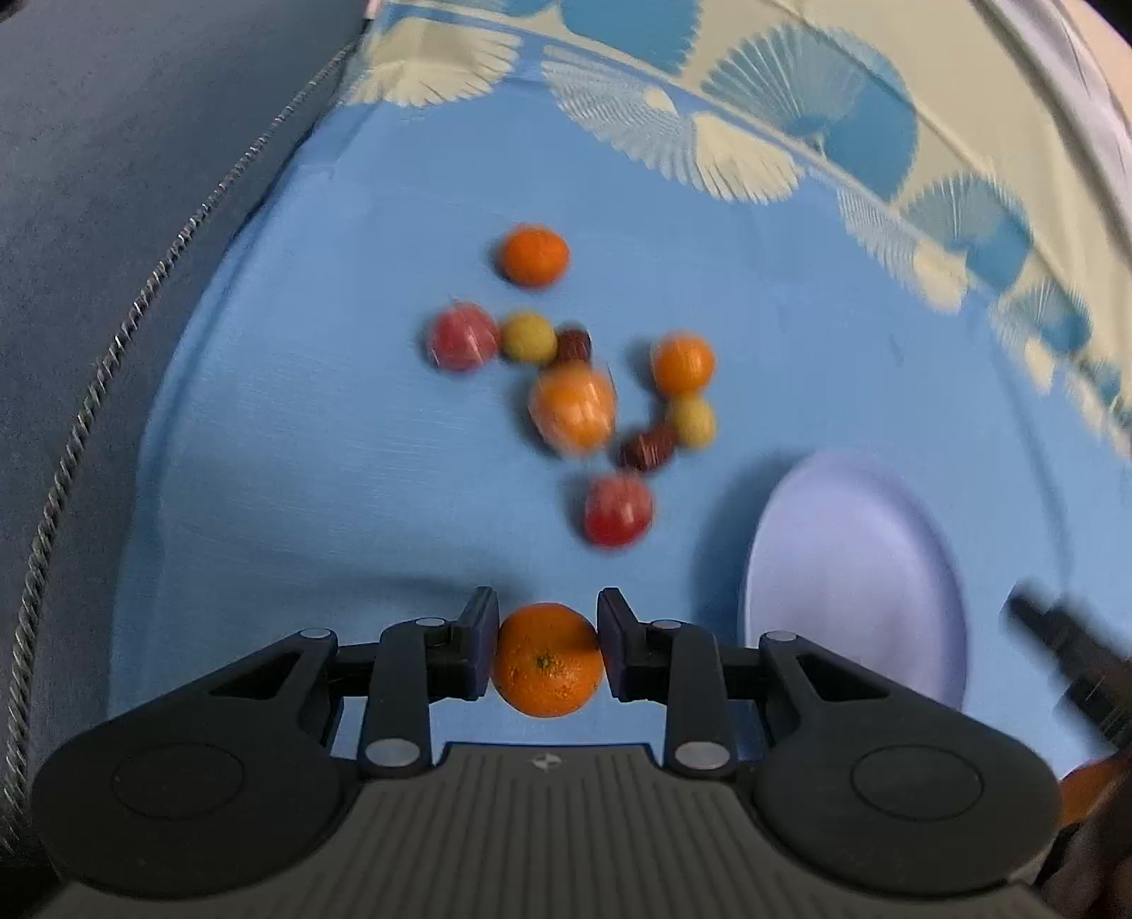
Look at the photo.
> Starting at the middle of the photo, does the path to the pale lilac plate at pixel [857, 566] head away from or towards the right border?
Options: away from | towards
towards
> Stitching this image onto the left end of a panorama, would the pale lilac plate at pixel [857, 566] sit nearer the stitch line than the far edge?
Options: yes | no
yes
> Is `depth(the red fruit at pixel [618, 511]) - depth(the orange at pixel [547, 662])` negative or positive?
Options: positive | negative
positive
